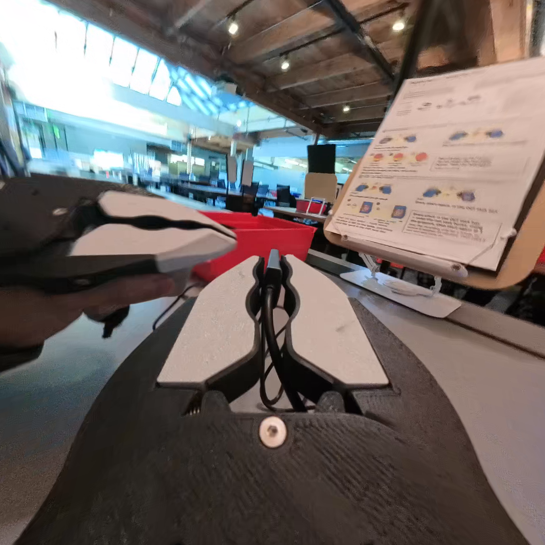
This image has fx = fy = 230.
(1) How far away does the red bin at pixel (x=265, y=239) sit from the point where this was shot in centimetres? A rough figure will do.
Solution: 44 centimeters
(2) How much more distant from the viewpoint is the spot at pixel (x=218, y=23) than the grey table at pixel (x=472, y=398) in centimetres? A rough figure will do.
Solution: 376 centimeters
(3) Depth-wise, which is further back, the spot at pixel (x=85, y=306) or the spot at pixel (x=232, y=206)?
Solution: the spot at pixel (x=232, y=206)
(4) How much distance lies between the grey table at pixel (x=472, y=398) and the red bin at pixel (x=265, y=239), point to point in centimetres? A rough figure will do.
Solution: 36 centimeters
